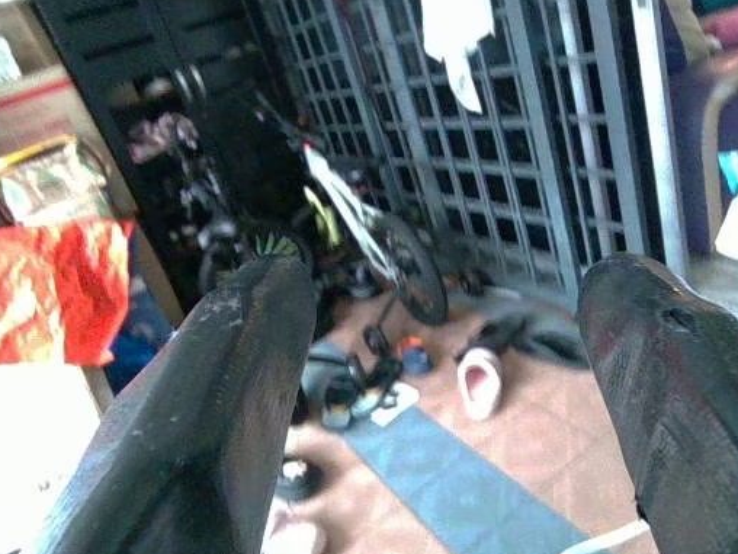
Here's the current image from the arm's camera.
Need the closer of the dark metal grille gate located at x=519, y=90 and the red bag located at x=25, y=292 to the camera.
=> the dark metal grille gate
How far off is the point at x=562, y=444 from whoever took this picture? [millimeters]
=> 1174 mm
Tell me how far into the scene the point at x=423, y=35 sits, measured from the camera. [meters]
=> 1.584 m
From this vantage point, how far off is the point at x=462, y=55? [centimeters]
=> 142.0 cm
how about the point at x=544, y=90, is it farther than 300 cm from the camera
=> no
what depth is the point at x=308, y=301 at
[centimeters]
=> 9.7 cm
